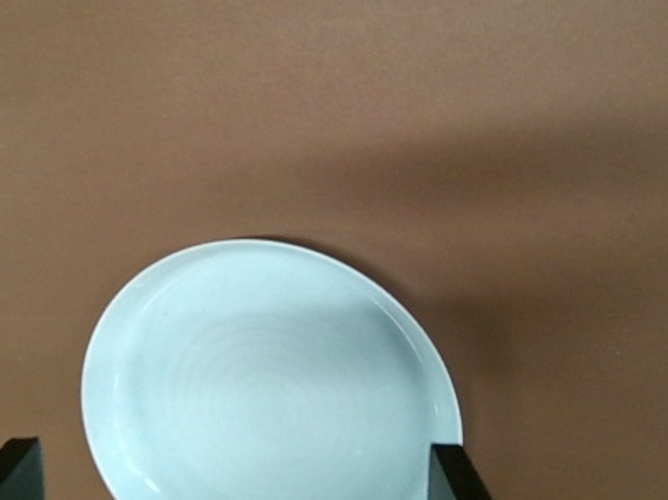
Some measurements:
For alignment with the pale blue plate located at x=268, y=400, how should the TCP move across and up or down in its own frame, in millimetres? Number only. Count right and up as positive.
(4, -47)

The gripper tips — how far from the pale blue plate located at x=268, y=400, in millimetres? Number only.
162

